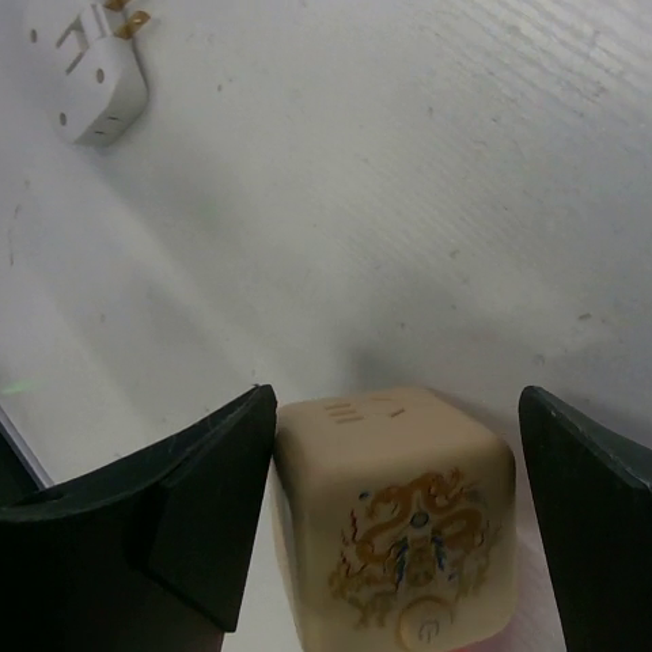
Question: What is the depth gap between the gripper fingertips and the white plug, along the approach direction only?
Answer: around 155mm

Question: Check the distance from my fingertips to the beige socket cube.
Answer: around 35mm

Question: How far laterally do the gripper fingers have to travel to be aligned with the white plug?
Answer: 135mm to the left

